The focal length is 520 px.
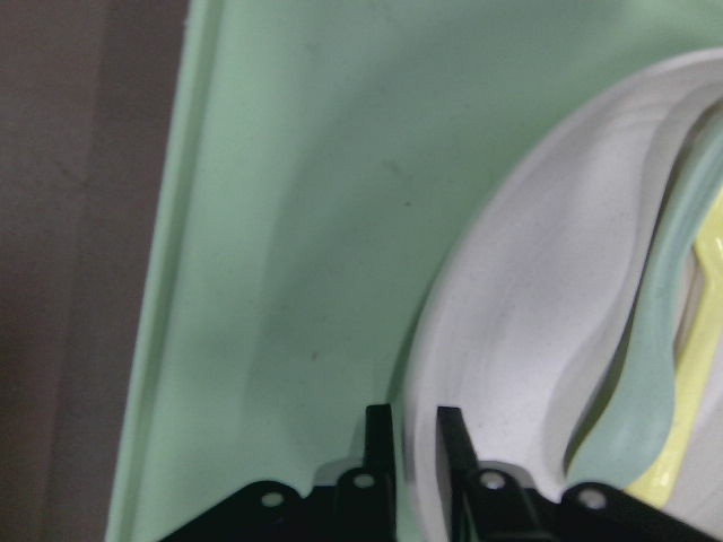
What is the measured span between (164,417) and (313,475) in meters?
0.047

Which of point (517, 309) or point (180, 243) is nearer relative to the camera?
point (180, 243)

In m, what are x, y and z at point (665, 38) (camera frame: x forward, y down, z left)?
(0.162, -0.072, -0.093)

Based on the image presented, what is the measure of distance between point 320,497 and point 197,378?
0.156 ft

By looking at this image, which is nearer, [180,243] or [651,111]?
[180,243]

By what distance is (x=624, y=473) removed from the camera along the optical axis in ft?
0.632

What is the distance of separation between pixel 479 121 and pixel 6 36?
0.374 ft

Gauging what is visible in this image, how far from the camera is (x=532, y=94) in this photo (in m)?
0.150

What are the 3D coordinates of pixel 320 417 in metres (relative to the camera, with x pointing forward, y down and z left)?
(0.154, 0.043, 0.014)

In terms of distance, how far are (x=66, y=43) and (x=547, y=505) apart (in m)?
0.145

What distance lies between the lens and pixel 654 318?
0.180m

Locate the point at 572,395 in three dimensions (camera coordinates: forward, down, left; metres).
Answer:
(0.181, 0.044, -0.071)

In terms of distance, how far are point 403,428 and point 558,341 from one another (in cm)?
6.0

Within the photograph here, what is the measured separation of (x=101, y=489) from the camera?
0.143m

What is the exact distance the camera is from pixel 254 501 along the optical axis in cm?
10.6

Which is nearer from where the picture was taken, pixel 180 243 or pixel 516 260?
pixel 180 243

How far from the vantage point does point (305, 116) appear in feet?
0.434

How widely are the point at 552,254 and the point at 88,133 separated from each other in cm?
13.2

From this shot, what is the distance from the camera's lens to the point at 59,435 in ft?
0.444

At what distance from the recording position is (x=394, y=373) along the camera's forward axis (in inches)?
6.26

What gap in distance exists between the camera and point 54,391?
5.19 inches
